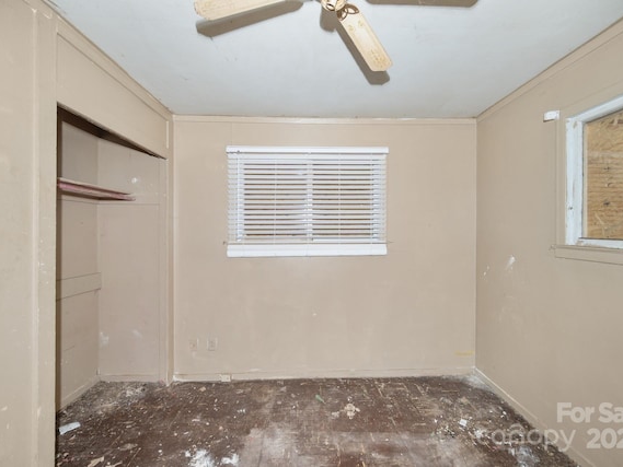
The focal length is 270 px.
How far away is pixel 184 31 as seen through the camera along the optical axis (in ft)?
4.68

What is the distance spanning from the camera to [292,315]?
247 cm

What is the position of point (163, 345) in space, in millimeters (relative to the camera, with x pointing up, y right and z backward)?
(-959, -1263, -2376)

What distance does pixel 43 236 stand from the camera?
1268 mm

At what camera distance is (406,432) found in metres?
1.79

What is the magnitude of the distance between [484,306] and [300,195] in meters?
1.90

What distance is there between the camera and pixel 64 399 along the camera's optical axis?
2122 millimetres

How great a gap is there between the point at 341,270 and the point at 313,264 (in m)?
0.26

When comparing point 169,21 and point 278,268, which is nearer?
point 169,21

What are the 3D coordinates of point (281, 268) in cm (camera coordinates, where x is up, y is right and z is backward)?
(-32, -26, -247)

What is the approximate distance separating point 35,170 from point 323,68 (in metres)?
1.58

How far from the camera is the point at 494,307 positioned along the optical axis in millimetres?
2217

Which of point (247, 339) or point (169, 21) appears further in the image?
point (247, 339)

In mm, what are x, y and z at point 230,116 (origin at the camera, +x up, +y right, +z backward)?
(1044, -716, -2449)

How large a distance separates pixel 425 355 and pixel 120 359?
271 centimetres

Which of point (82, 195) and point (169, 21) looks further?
point (82, 195)

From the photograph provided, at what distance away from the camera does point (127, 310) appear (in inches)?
95.2

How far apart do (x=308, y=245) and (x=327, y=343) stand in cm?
92

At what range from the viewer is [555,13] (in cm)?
125

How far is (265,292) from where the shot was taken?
8.08 ft

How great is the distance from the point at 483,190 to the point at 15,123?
3.00 m
